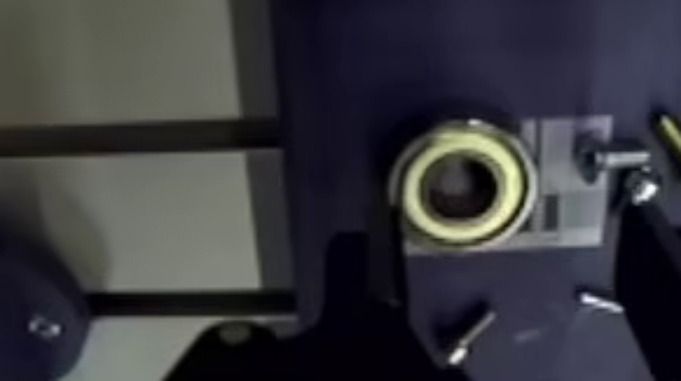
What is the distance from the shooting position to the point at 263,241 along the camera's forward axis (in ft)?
0.75

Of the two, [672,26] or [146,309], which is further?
[146,309]

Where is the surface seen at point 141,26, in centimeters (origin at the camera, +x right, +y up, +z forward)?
(-4.6, 3.7, 20.0)

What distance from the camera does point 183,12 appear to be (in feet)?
0.65

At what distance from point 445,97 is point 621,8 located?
4.5 cm

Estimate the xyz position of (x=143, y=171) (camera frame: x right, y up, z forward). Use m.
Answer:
(-0.049, 0.004, 0.219)

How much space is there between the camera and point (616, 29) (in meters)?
0.19

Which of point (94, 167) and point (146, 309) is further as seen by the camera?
point (146, 309)

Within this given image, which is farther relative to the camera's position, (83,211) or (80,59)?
(83,211)

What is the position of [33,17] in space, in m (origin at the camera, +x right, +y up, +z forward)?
(-0.072, 0.040, 0.199)

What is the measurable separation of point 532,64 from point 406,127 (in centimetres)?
3.2

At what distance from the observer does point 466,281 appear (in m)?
0.23

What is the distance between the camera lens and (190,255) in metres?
0.23

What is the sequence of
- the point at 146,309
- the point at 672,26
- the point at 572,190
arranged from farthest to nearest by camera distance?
the point at 146,309 > the point at 572,190 > the point at 672,26

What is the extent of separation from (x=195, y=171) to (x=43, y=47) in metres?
0.05

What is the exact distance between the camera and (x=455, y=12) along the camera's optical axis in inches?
7.57

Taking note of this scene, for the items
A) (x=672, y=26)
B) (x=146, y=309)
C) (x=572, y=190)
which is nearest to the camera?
(x=672, y=26)

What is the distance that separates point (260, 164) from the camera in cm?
21.8

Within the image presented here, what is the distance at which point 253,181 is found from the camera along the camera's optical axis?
0.723 ft

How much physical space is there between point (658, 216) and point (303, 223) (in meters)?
0.07

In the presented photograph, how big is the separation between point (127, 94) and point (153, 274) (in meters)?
0.05

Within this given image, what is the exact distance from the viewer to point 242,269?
0.23 metres

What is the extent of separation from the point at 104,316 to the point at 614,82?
0.486ft
